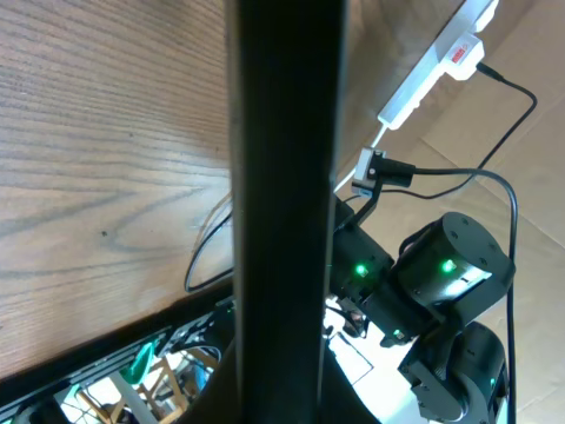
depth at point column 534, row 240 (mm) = 829
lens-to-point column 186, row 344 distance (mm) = 510
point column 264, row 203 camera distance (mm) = 53
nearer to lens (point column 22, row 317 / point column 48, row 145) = point column 48, row 145
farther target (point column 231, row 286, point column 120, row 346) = point column 231, row 286
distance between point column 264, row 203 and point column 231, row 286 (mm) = 544
